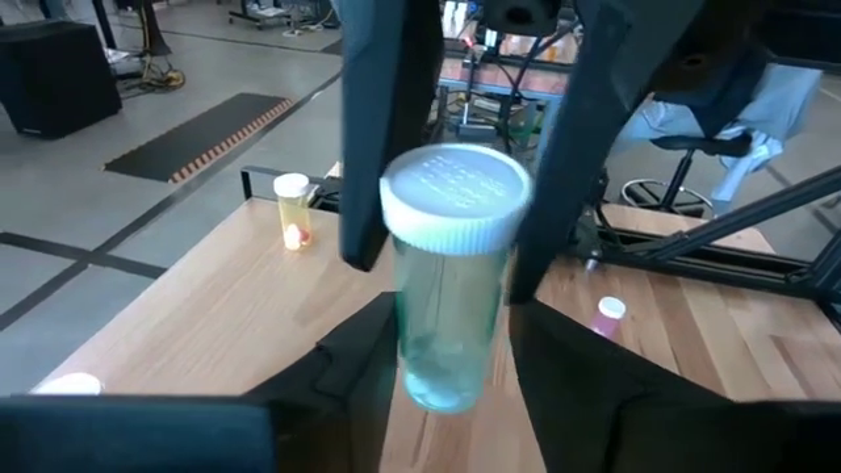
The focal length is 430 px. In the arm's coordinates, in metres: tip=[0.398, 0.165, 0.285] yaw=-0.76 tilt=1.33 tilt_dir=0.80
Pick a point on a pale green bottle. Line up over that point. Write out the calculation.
Pale green bottle: at (452, 275)
Where the gripper would land: (462, 314)
Gap right in the picture ≈ -0.005 m
Gap up in the picture ≈ -0.015 m (measured in the arm's xy plane; from this camera angle, the point appears above the landing spot)
Picture right, in the arm's axes = (cos(yaw), sin(yaw)) = (cos(-0.76), sin(-0.76)) = (0.725, -0.689)
Picture up, in the arm's axes = (-sin(yaw), cos(yaw)) = (0.689, 0.725)
Move = gap right · picture right + gap up · picture up = -0.005 · (0.725, -0.689) + (-0.015) · (0.689, 0.725) = (-0.014, -0.007) m
Target = tip + move = (0.398, 0.165) + (-0.014, -0.007) = (0.384, 0.158) m
Distance to move = √((-0.014)² + (-0.007)²) = 0.016 m
Already lined up (within 0.02 m)? 0.016 < 0.02, so yes
